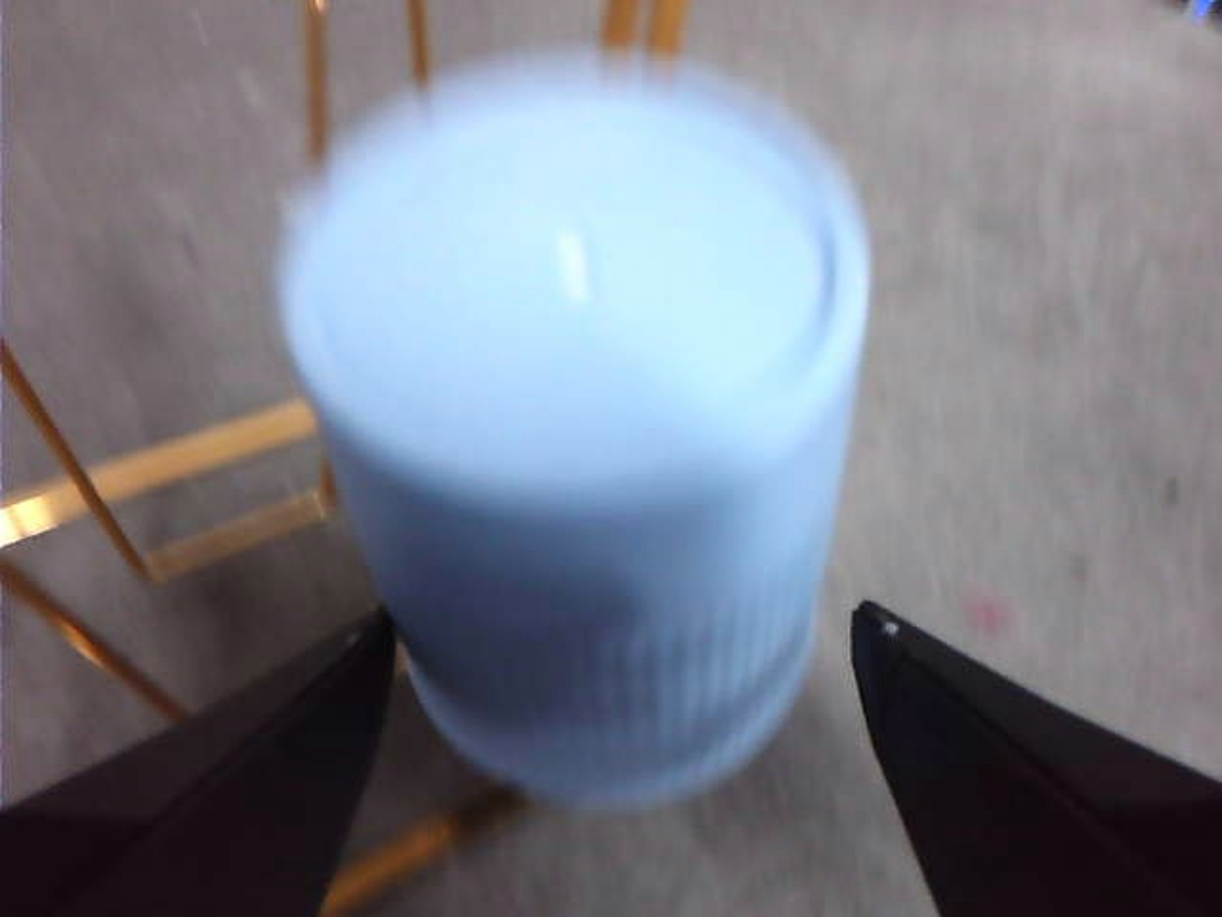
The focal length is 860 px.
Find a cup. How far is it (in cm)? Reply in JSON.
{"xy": [575, 402], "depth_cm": 8.7}
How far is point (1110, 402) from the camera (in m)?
0.306
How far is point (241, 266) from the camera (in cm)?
29.5
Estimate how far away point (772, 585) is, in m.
0.116
